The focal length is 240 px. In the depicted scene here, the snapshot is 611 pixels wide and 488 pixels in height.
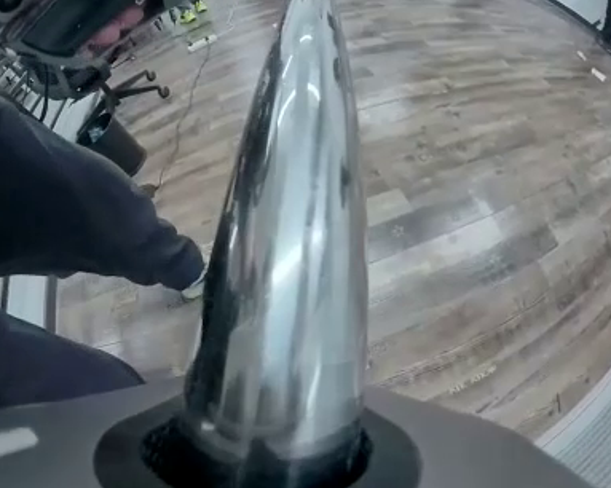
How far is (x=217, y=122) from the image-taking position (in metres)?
1.003

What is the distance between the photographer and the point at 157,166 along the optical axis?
0.941 meters

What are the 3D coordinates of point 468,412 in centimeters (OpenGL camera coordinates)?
(44.7, -43.2, -51.1)

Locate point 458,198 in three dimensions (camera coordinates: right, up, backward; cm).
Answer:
(51.0, 15.2, -75.4)

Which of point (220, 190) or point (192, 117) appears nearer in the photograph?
point (220, 190)

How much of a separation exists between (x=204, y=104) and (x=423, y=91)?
104.6 centimetres

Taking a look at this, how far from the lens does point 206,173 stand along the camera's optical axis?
0.886 m

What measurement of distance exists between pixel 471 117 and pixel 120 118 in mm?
1907

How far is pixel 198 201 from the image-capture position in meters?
0.836

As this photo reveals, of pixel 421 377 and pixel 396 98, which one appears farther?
pixel 396 98

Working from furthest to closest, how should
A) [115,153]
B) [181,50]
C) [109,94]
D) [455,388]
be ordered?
[181,50]
[109,94]
[115,153]
[455,388]

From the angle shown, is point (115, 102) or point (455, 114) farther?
point (115, 102)

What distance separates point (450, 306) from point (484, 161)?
0.573 meters

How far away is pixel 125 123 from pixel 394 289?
5.429 ft

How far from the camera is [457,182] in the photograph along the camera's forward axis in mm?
778

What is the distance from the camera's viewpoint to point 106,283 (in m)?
0.744

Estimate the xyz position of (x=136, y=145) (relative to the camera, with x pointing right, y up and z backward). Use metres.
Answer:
(-0.780, 0.479, -0.930)

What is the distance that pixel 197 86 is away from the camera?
1.161 meters

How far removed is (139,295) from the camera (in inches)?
28.02

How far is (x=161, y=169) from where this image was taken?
928mm

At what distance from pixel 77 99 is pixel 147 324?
125.0 cm

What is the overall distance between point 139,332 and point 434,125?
1.341 metres

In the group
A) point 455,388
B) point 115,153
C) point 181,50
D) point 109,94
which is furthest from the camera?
point 181,50
